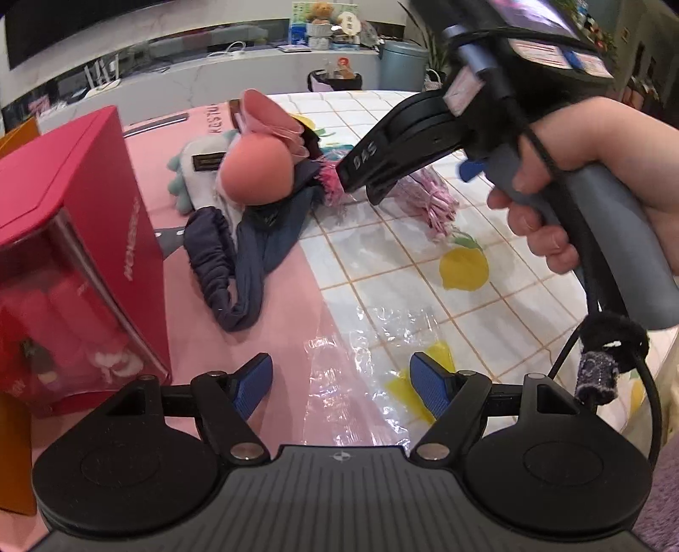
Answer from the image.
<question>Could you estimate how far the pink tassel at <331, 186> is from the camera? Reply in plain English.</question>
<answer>I'd say 23.7 centimetres.</answer>
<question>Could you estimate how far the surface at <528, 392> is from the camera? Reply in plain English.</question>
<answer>I'd say 7.9 centimetres.</answer>
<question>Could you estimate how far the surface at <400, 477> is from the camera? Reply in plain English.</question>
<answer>I'd say 5.3 centimetres.</answer>
